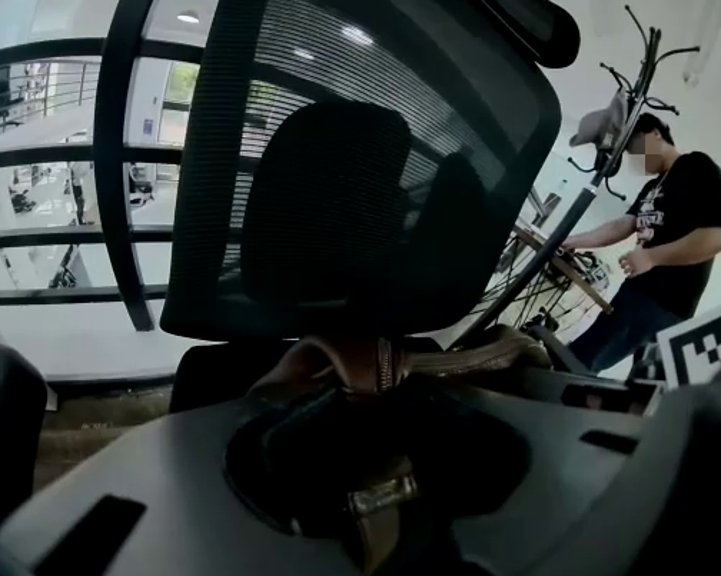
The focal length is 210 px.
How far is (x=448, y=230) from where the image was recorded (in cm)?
26.4

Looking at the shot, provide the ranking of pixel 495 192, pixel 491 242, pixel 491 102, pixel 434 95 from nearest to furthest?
pixel 434 95 < pixel 491 102 < pixel 495 192 < pixel 491 242

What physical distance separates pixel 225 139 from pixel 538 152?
43.6 cm

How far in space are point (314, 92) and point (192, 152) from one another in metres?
0.10

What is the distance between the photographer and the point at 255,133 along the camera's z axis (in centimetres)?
12.4

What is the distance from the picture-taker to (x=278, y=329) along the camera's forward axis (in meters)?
0.24

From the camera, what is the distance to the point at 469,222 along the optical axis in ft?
0.89

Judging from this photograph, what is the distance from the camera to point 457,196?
0.787 ft

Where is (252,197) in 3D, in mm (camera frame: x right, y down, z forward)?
(-84, -68, 149)

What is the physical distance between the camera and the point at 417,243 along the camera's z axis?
255 mm

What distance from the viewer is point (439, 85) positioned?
0.510 ft

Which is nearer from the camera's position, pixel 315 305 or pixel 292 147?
pixel 292 147

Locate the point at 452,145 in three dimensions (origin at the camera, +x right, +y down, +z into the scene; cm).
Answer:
(10.4, -16.0, 19.9)

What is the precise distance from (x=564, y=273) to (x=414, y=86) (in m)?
0.74

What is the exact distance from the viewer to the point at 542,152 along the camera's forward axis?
0.26 metres

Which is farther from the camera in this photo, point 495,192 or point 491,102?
point 495,192

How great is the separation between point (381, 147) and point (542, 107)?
0.32 meters

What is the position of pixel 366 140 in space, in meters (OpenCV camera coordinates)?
(0.005, -0.130, 0.164)

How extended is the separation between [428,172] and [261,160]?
168 millimetres

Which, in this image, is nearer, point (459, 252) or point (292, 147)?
point (292, 147)

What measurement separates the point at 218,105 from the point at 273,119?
0.04 metres

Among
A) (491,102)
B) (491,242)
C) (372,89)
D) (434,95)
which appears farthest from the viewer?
(491,242)

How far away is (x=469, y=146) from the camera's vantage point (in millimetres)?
208
